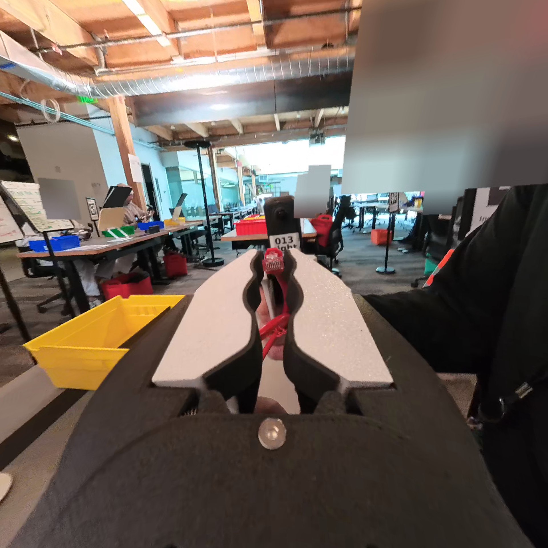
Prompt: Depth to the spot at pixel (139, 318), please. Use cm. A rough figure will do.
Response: About 59 cm.

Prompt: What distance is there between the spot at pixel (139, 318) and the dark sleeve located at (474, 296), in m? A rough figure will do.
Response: About 0.69 m.

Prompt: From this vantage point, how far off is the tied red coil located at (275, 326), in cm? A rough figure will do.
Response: About 17 cm.

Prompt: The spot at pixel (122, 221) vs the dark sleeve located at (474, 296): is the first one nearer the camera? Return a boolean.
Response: False

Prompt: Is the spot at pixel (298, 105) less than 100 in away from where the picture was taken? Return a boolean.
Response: False

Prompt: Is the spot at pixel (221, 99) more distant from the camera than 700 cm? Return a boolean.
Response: False

